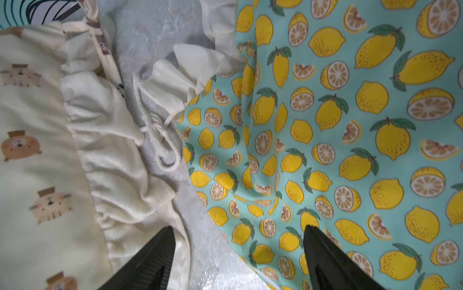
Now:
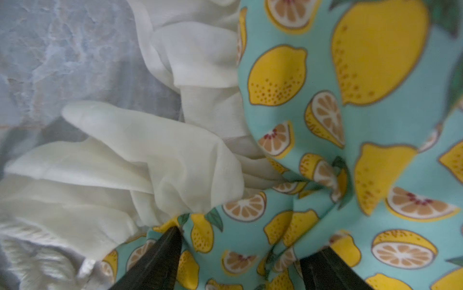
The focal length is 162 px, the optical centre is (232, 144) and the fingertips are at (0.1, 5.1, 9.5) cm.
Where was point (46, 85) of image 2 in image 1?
[161, 42]
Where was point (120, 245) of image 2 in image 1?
[178, 112]
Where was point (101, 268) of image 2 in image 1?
[172, 123]
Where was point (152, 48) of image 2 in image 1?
[207, 23]
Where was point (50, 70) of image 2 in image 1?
[163, 35]
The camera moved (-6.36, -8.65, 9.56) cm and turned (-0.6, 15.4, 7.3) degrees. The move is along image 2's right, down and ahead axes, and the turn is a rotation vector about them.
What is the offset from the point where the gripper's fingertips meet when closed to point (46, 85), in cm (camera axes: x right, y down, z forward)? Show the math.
Match in image 1: (161, 42)
Lens distortion: small, but non-square pixels can throw off triangulation
Depth ≈ 10.3 cm
Right of the camera ≈ -11.8 cm
Down from the camera ≈ -3.5 cm
From the fingertips = (right, down, depth) - fingertips = (-11.8, -3.5, 10.3) - (0.1, 5.1, 9.5) = (-11.9, -8.6, 0.8) cm
Between the fingers? no
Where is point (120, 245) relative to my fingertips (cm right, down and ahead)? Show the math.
Match in image 1: (178, 112)
Lens distortion: small, but non-square pixels can throw off triangulation
Depth ≈ 9.9 cm
Right of the camera ≈ -6.8 cm
Down from the camera ≈ 5.7 cm
From the fingertips = (right, down, depth) - fingertips = (-6.8, 5.7, 9.9) - (0.1, 5.1, 9.5) = (-6.9, 0.6, 0.4) cm
Between the fingers? no
